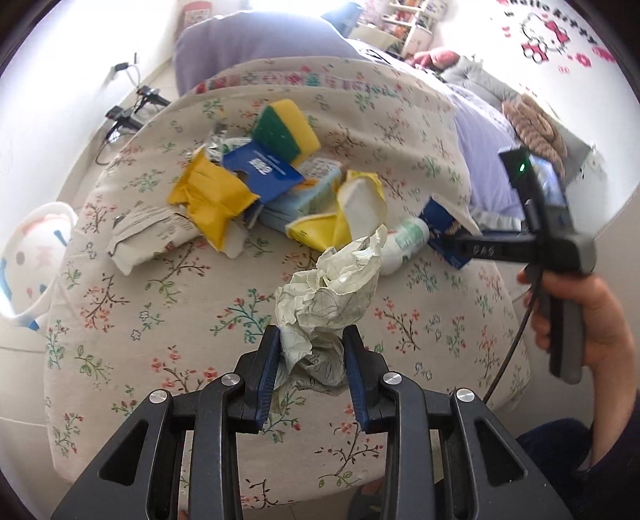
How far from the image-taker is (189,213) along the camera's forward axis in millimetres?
221

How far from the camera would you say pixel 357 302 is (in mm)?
108

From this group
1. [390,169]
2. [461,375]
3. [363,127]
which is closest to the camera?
[461,375]

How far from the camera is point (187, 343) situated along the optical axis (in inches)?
6.79

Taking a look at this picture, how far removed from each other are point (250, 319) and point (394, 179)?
11.83 inches

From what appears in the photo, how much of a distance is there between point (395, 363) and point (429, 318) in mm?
71

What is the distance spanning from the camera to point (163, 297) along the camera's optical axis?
185 mm

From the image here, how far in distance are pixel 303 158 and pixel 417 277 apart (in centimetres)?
18.3

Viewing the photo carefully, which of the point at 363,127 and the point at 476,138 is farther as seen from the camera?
the point at 476,138

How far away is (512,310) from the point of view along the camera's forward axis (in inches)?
11.53

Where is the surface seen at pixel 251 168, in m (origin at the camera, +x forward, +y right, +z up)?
(0.216, -0.059, 0.097)

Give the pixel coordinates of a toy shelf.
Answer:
(404,17)

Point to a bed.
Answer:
(400, 132)

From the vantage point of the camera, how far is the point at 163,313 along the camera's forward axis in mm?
178

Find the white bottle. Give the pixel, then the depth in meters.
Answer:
[404, 244], 0.240 meters

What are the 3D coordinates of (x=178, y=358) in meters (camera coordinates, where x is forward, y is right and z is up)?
(0.164, -0.106, -0.070)

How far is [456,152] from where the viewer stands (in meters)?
0.375

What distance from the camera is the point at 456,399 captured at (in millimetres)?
61

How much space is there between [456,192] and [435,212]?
0.482ft

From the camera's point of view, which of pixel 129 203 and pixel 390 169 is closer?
pixel 129 203
